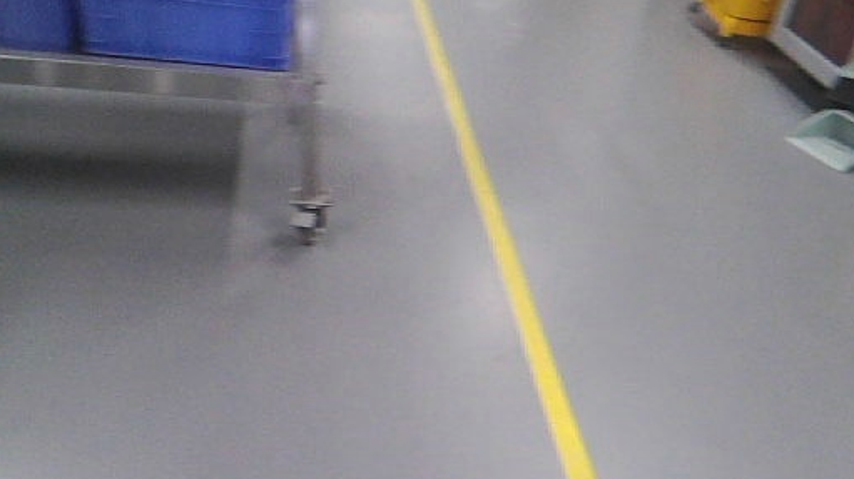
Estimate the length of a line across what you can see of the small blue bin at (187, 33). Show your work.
Real span ≈ 42.4 cm
Endpoints: (82, 33), (291, 33)
Apparent span = 291 − 82 = 209 px
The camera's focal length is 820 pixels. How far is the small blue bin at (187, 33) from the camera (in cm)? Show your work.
Distance = focal length × real span / apparent span = 820 × 42.4 / 209 = 166.4 cm
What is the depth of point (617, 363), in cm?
183.2
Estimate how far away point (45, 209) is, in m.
1.947
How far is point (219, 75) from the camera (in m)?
1.768
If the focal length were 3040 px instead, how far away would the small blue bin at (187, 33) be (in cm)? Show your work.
Distance = focal length × real span / apparent span = 3040 × 42.4 / 209 = 616.7 cm
